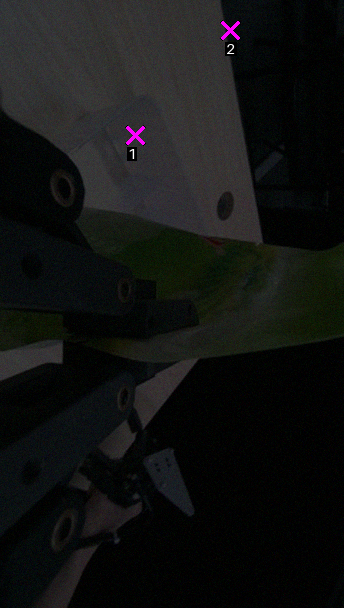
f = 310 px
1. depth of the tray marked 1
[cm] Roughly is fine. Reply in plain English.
It's 33 cm away.
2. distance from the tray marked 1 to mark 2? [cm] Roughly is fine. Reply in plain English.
They're about 122 cm apart.
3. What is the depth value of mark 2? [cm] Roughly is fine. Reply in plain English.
I'd estimate 116 cm.
